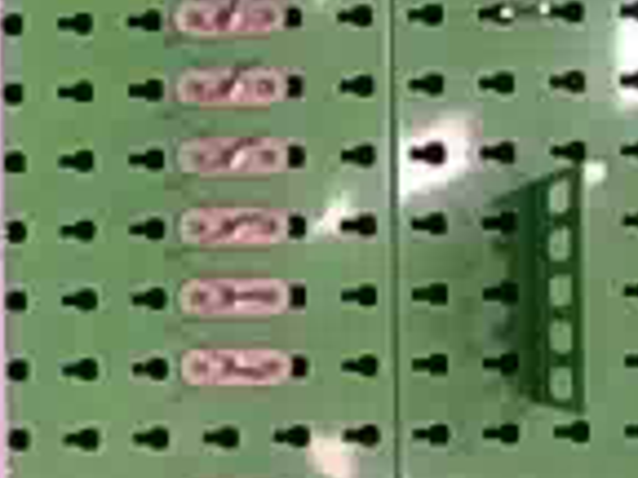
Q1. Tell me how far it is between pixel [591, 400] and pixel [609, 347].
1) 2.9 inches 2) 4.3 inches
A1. 1

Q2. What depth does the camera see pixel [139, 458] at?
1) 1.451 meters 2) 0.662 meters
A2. 2

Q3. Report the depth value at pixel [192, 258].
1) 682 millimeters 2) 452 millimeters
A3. 1

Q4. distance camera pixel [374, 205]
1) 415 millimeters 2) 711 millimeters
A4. 2

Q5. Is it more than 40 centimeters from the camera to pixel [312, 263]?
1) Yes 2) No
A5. 1

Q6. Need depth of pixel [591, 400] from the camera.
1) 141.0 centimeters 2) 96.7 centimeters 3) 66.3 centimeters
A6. 3

